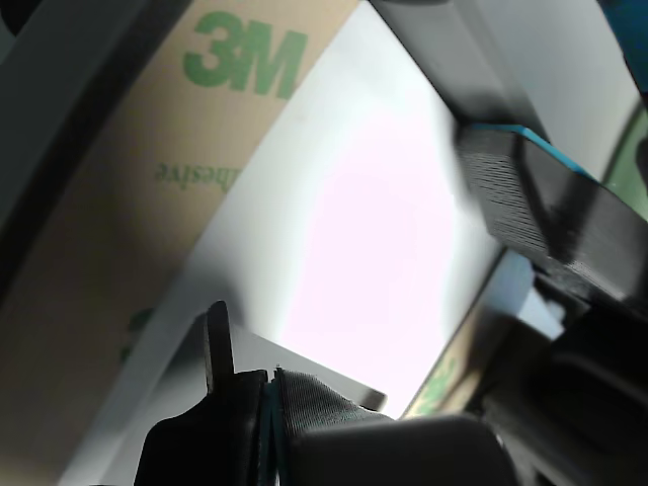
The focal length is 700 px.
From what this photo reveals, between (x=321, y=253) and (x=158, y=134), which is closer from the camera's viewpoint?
(x=158, y=134)

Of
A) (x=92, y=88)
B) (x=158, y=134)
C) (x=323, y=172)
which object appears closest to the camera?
(x=92, y=88)

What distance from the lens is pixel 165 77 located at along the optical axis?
0.096 metres

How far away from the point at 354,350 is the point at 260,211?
0.178ft

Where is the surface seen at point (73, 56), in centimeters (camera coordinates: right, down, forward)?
(-3.3, -2.5, 7.8)

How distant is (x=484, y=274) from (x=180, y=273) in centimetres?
10.4

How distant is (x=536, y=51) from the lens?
362 millimetres

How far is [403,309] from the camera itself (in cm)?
17.1

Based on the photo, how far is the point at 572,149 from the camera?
1.459 ft

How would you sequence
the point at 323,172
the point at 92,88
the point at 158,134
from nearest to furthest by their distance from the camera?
1. the point at 92,88
2. the point at 158,134
3. the point at 323,172

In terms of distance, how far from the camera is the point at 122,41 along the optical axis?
74 millimetres

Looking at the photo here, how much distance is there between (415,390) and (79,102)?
14.3cm

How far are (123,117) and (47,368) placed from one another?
4.1cm

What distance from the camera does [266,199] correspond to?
0.122 meters

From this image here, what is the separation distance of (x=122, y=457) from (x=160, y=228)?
0.156 feet

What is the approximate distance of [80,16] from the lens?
0.267 ft

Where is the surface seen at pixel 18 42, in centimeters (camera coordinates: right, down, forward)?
(-4.7, -3.2, 8.8)

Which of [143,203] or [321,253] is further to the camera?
[321,253]

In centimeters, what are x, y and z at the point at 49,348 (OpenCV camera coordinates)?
(-4.4, 1.4, 9.9)

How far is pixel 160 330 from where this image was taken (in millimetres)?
116

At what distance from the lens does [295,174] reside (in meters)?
0.125

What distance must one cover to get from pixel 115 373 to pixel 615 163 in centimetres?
49.0

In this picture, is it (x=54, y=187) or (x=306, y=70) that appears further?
(x=306, y=70)
